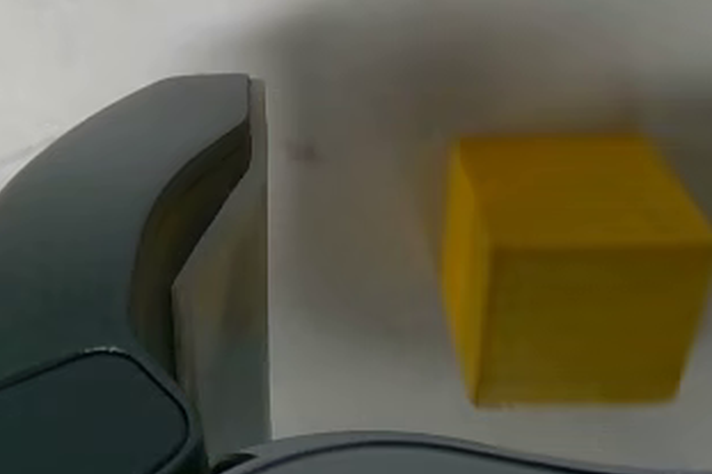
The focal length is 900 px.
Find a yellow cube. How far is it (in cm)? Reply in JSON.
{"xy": [578, 269], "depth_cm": 15.4}
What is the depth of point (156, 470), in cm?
6.8
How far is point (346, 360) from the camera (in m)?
0.220
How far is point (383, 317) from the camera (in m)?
0.212
